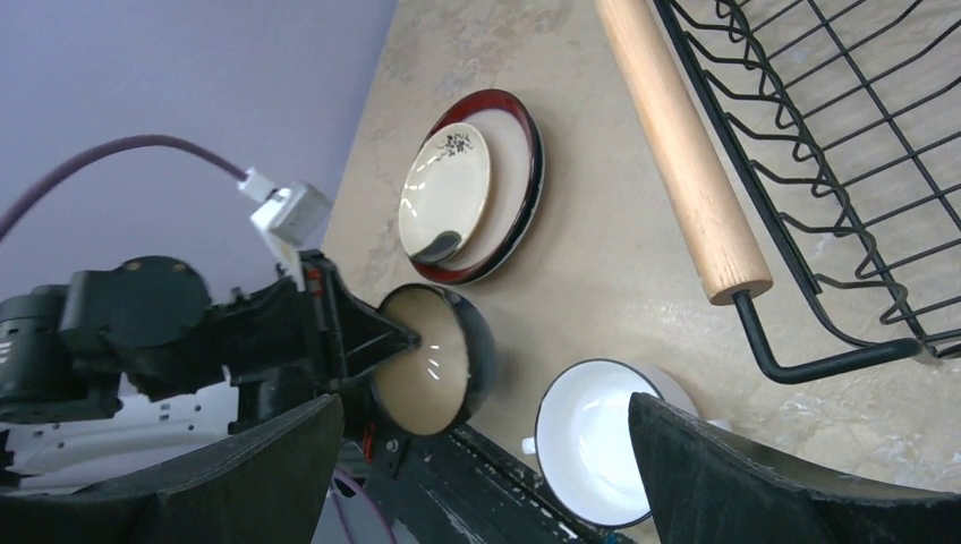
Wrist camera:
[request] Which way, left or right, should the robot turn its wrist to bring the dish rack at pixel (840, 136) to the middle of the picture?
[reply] right
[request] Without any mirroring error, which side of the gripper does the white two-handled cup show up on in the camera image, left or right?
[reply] right
